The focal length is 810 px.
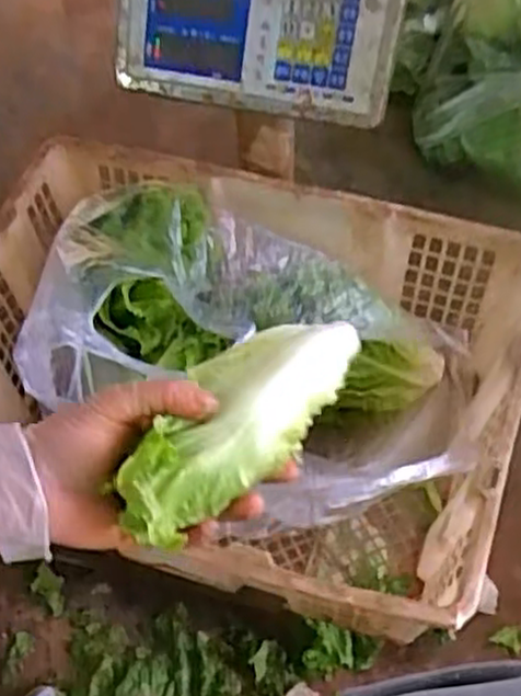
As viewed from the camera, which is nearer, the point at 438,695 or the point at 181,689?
the point at 438,695

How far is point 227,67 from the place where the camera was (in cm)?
76.2

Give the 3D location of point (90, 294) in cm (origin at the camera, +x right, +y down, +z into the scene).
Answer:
(-13.1, -3.8, 64.4)

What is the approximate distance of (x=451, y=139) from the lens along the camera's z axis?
109.0 centimetres

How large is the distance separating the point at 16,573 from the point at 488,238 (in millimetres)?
549

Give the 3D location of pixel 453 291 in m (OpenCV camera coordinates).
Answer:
(0.174, -0.047, 0.765)

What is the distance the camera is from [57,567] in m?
0.797

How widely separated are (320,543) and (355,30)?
42.7cm

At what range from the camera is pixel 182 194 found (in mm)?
729

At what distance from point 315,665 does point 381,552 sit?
0.419ft

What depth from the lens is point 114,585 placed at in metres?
0.795

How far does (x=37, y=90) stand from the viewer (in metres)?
1.304

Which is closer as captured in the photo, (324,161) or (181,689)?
(181,689)

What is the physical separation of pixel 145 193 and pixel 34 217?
0.398 ft

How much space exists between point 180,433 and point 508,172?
2.545 feet

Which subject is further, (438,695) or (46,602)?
(46,602)

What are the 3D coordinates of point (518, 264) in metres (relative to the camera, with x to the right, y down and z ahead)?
(0.219, -0.066, 0.725)

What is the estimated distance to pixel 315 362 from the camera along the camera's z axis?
446 millimetres

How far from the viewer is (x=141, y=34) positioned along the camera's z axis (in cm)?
77.8

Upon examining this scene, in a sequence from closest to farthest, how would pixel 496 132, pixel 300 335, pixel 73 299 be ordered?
pixel 300 335
pixel 73 299
pixel 496 132

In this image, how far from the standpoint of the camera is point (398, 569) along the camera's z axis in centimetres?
70.9

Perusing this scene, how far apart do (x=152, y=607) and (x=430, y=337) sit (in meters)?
0.372

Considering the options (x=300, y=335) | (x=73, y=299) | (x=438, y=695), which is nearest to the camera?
(x=438, y=695)
